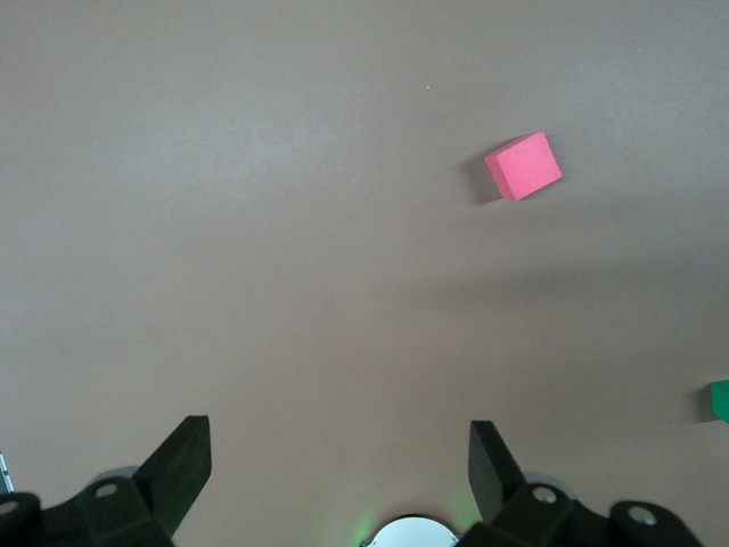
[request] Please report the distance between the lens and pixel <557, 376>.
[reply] 63.3 centimeters.
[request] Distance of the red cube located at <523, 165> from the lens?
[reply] 51.1 centimeters.
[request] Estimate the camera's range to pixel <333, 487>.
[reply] 69.2 centimeters.
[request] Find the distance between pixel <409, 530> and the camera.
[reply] 68.6 centimeters.
